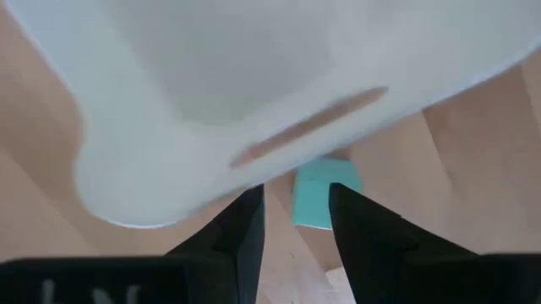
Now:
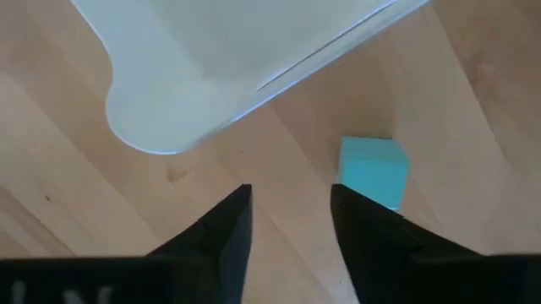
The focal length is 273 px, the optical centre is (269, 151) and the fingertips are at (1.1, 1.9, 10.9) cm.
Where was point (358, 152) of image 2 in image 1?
[314, 174]
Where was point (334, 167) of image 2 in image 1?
[290, 190]
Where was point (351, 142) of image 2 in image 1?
[309, 167]
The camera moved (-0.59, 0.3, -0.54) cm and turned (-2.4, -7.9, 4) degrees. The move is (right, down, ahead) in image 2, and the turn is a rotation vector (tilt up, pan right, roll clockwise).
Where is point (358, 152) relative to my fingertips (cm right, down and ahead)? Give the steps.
Same point in image 1: (314, 174)
Lens distortion: small
With the camera's turn undone = (314, 174) rotated by (2.4, 7.9, -4) degrees = (355, 158)
Parallax in y = 158 − 152 = 6 px, too small to triangulate
Depth ≈ 14.0 cm
Right of the camera = (x − centre x) × depth / focal length = (358 − 269) × 14.0 / 273 = 4.6 cm
Down from the camera = (y − centre y) × depth / focal length = (152 − 151) × 14.0 / 273 = 0.1 cm
Offset = (right, down, depth) − fingertips = (4.6, 0.1, 14.0) − (1.1, 1.9, 10.9) = (3.5, -1.8, 3.1) cm
Between the fingers? no
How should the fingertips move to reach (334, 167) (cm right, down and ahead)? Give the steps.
Same point in image 1: (290, 190)
Lens distortion: small
With the camera's turn undone = (290, 190) rotated by (2.4, 7.9, -4) degrees = (331, 176)
Parallax in y = 176 − 167 = 9 px, too small to triangulate
Depth ≈ 17.0 cm
Right of the camera = (x − centre x) × depth / focal length = (334 − 269) × 17.0 / 273 = 4.0 cm
Down from the camera = (y − centre y) × depth / focal length = (167 − 151) × 17.0 / 273 = 1.0 cm
Offset = (right, down, depth) − fingertips = (4.0, 1.0, 17.0) − (1.1, 1.9, 10.9) = (2.9, -0.9, 6.1) cm
Between the fingers? no
